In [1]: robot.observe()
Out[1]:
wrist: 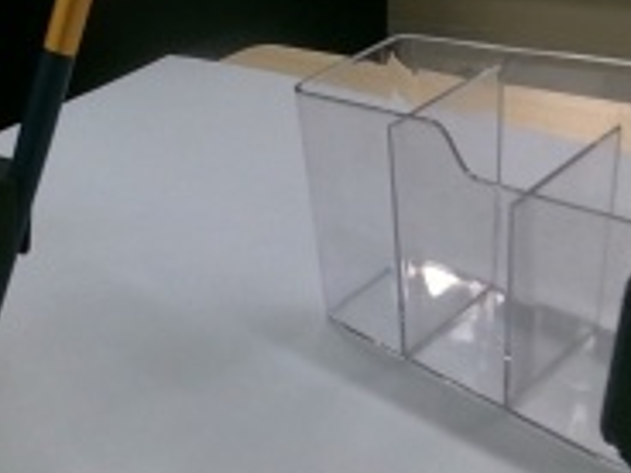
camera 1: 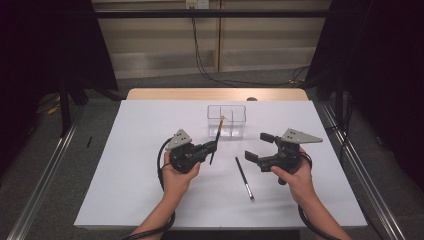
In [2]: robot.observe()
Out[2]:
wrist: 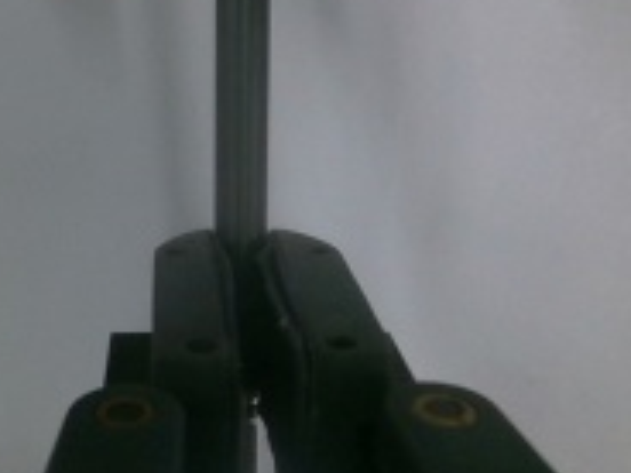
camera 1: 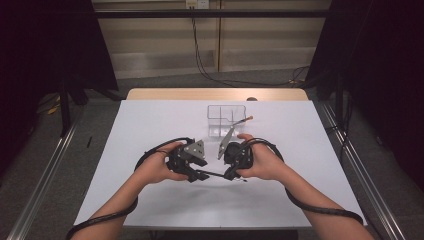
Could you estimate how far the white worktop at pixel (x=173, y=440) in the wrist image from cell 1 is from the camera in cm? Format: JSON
{"answer_cm": 25.9}
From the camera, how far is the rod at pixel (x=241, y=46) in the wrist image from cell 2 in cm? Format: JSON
{"answer_cm": 8.7}
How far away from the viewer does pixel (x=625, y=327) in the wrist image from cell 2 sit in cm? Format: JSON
{"answer_cm": 16.2}
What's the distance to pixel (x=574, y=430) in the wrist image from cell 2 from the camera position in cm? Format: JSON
{"answer_cm": 16.0}
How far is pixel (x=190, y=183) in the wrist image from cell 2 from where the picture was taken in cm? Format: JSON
{"answer_cm": 15.5}
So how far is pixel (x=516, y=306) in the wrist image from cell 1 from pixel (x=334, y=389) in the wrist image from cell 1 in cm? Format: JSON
{"answer_cm": 7.6}
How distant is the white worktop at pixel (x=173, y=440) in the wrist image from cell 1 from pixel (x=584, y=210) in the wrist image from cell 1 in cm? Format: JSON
{"answer_cm": 15.2}
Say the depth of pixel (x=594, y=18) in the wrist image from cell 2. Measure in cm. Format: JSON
{"answer_cm": 16.5}
